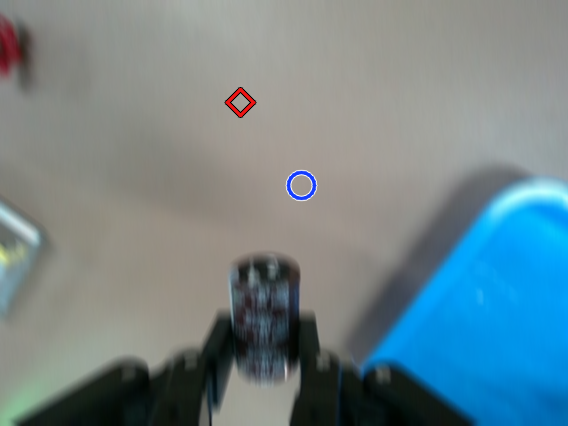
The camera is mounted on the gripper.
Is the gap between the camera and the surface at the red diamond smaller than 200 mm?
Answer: No.
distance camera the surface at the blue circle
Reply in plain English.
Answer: The surface at the blue circle sits 280 mm from the camera.
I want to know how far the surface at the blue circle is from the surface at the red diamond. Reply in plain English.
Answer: Taking depth into account, the surface at the blue circle and the surface at the red diamond are 81 mm apart.
